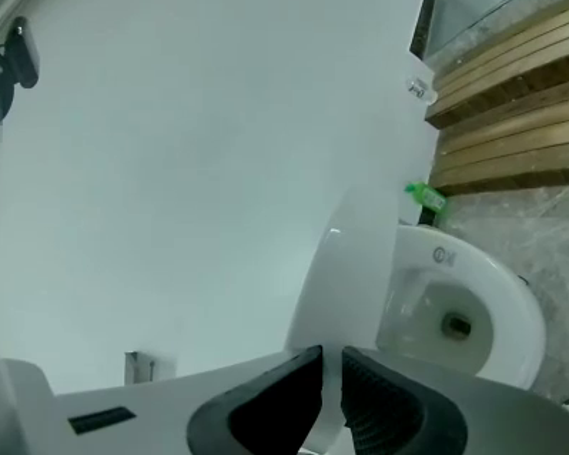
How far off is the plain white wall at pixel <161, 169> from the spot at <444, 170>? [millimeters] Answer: 1091 mm
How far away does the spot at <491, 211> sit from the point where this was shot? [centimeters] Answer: 56.6 cm
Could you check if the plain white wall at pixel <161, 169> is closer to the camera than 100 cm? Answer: Yes
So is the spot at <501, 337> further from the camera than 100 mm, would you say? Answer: Yes
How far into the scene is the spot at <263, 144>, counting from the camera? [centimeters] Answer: 74.8 cm
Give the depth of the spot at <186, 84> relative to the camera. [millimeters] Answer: 711 mm
